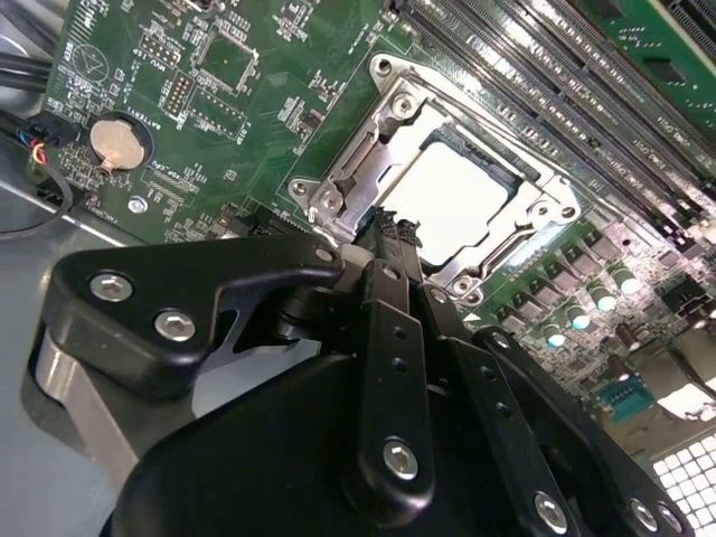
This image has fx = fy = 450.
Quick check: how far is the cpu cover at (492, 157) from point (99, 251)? 13.2 centimetres
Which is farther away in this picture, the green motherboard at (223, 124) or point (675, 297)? point (675, 297)
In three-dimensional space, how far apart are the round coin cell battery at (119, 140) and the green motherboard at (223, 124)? 3.9 centimetres
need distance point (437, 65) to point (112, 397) 13.7 centimetres
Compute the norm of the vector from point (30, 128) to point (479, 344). 16.5 centimetres
